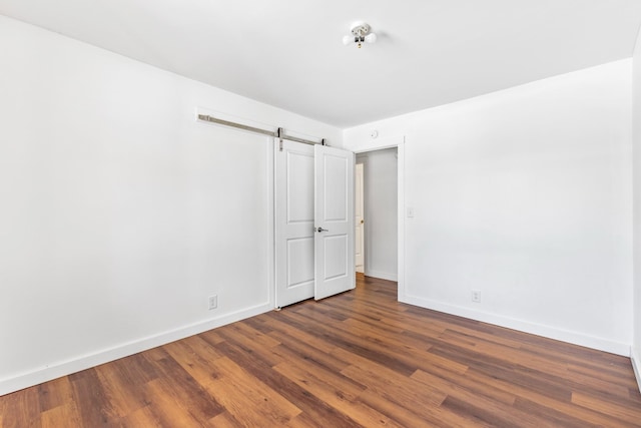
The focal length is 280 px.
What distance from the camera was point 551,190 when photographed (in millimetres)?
2600

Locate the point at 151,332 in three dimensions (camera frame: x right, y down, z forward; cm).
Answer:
(-146, 102, 243)

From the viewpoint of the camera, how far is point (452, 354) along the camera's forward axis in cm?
231

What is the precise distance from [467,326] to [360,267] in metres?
2.58

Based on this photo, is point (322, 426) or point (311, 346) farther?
point (311, 346)

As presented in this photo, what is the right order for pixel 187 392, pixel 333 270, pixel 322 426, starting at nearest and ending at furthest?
pixel 322 426 → pixel 187 392 → pixel 333 270

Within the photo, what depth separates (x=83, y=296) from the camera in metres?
2.10

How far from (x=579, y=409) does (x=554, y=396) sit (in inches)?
5.1

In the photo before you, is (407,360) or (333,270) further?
(333,270)

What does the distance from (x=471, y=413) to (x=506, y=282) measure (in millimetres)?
1645

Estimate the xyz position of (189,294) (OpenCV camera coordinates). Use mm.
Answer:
(-1236, 758, 2662)

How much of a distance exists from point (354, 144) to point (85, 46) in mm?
3063

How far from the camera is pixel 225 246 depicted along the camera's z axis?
115 inches

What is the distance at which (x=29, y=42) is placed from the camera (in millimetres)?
1896

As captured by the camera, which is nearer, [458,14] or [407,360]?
[458,14]

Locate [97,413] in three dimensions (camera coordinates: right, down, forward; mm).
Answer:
(-1310, 1171, 1654)

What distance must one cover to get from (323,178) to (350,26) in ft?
6.53

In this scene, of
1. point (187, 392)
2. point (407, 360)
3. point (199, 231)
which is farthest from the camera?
point (199, 231)

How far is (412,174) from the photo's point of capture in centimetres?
354

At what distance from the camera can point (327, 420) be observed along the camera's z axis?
159 cm

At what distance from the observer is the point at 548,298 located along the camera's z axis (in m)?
2.62

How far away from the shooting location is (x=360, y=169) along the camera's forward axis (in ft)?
17.2

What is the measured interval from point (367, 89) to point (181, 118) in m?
1.82
